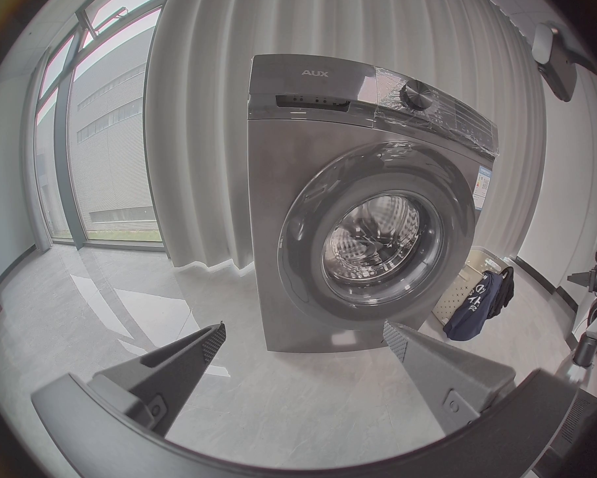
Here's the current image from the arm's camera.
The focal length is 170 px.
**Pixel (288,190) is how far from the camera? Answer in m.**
0.308

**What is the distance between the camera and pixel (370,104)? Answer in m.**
0.225

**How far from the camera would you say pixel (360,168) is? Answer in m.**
0.265

